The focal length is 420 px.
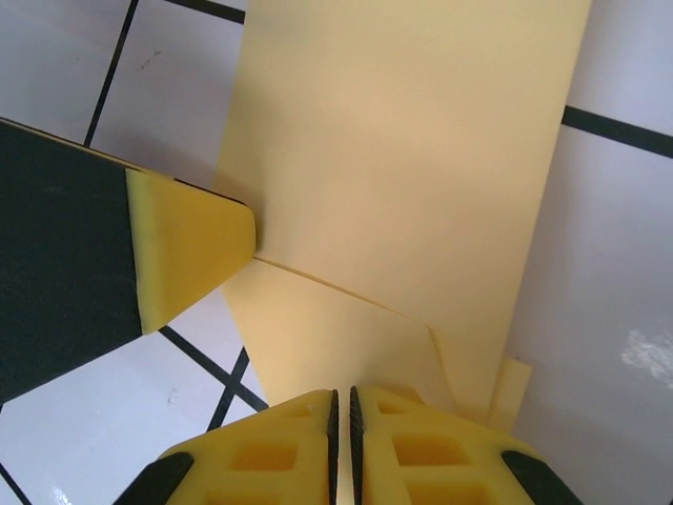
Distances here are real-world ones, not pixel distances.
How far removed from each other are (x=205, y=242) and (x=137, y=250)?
0.018m

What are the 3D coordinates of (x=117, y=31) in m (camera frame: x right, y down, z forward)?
(-0.080, -0.083, 0.151)

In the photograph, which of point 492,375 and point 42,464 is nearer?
point 492,375

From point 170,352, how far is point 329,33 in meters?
0.108

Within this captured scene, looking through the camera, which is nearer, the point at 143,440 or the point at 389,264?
the point at 389,264

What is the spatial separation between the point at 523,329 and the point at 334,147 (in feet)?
0.212

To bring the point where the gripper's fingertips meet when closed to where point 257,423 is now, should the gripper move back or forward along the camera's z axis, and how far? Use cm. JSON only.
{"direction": "back", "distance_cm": 2.0}

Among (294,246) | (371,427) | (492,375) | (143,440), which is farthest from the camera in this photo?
(143,440)

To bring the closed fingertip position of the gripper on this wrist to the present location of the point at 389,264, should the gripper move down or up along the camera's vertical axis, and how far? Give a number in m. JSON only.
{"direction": "up", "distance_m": 0.032}

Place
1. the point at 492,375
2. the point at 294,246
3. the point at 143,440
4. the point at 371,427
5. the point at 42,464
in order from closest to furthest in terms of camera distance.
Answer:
the point at 371,427, the point at 492,375, the point at 294,246, the point at 143,440, the point at 42,464

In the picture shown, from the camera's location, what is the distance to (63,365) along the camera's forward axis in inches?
3.25

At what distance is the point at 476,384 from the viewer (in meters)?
0.093

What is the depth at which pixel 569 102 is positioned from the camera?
0.088 m

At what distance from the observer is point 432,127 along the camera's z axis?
0.100 meters

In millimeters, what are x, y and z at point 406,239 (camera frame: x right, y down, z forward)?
(17, -4, 102)

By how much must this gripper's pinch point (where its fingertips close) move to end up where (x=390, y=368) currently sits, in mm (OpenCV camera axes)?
(11, -7, 8)

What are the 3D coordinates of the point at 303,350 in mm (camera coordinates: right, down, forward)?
(-9, 26, 113)

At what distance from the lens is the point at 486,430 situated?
2.70 inches

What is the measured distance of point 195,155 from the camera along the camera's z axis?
133mm

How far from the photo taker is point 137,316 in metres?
0.087

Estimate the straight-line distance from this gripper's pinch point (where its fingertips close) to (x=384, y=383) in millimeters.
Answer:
14

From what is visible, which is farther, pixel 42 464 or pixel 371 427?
pixel 42 464

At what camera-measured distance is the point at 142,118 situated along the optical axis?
14.4 centimetres

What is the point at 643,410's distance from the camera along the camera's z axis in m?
0.081

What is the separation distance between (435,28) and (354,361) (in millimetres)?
85

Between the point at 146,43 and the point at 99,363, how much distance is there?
0.378ft

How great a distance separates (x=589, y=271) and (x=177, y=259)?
8.8 cm
